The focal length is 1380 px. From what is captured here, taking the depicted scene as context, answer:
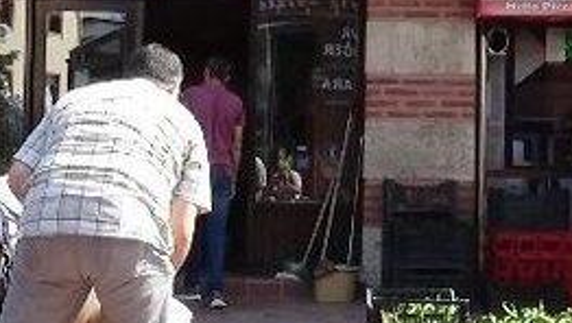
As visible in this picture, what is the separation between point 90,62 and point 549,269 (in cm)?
405

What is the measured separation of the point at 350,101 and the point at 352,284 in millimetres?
1568

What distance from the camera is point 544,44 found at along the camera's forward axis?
36.6 feet

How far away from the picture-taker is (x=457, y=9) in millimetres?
10848

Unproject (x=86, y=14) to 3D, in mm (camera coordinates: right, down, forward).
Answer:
(-1654, -1221, 11367)

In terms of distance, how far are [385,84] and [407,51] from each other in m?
0.31

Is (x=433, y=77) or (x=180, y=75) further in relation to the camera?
(x=433, y=77)

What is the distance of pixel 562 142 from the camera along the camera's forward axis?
36.8 ft

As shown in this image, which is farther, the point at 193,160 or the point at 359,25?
the point at 359,25

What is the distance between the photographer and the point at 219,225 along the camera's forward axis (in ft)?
33.1

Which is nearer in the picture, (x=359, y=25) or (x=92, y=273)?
(x=92, y=273)

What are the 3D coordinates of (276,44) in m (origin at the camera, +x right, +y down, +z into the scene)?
(-0.08, -0.95, 11.28)

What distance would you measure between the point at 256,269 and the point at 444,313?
5374 millimetres

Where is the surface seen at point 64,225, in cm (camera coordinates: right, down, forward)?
(-73, 21, 455)

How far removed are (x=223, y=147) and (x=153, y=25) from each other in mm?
1836

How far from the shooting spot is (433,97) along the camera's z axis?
10.8 meters

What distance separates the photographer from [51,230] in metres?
4.56

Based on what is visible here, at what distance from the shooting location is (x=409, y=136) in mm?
10853

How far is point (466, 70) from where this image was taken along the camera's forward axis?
1086 centimetres

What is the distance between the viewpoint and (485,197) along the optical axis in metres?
11.0

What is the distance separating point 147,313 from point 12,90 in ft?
23.1
